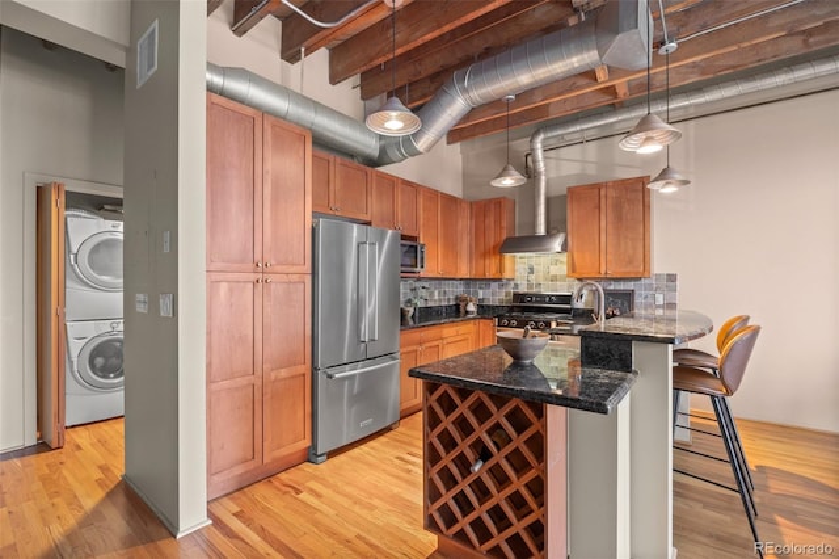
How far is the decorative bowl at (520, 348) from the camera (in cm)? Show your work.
Edges: (496, 340), (549, 341)
Real size ≈ 22.3 cm
Size in pixels = √((549 − 496)² + (341 − 340)²) = 53 px
Focal length ≈ 400 px
Distance = focal length × real size / size in pixels = 400 × 22.3 / 53 = 168.3 cm
